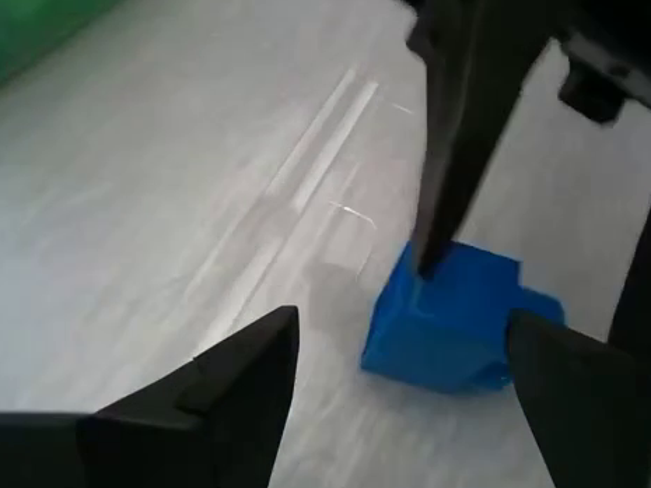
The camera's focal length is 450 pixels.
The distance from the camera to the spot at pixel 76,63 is 25 centimetres.
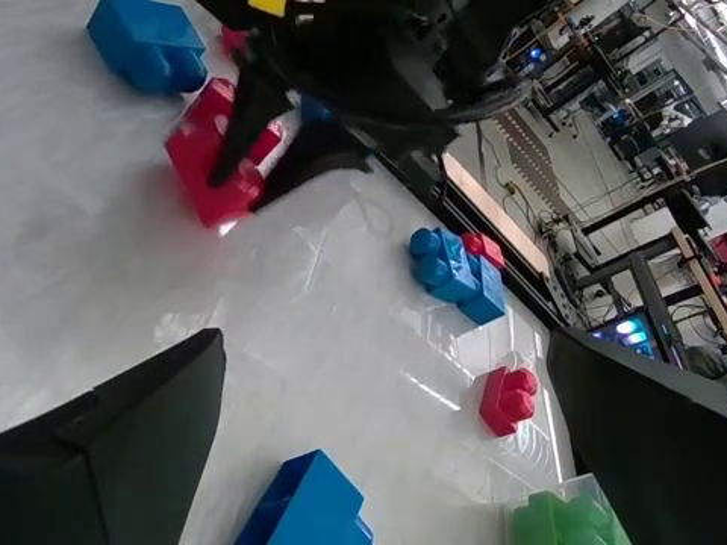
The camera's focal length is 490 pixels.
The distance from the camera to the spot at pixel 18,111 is 26 centimetres.
